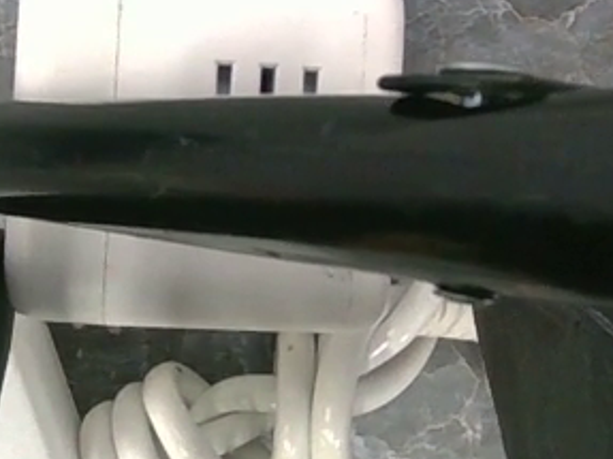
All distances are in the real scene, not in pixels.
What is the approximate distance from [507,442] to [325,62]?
6.1 centimetres

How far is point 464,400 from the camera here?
0.204 meters

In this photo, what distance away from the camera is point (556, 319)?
0.113 metres

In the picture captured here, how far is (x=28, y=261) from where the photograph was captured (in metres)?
0.136

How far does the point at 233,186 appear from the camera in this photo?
81mm

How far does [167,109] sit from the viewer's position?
90 millimetres

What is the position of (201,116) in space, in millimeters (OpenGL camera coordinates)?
(-10, 11, -87)

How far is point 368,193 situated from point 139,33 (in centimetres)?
7.2

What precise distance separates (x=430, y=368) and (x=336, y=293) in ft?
0.213

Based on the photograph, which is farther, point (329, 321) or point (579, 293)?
point (329, 321)

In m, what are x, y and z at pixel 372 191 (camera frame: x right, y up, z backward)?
(0.005, 0.003, -0.072)

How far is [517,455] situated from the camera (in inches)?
5.16

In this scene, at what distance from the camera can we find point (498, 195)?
65 mm

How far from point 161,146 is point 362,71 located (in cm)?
5.8

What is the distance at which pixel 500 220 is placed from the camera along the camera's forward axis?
6.5cm

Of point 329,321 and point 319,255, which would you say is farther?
point 329,321

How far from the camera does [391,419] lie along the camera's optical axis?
201 millimetres

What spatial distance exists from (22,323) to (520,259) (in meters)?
0.118

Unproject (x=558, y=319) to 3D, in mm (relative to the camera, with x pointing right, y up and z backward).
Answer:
(30, -10, -113)

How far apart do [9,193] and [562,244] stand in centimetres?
6.5
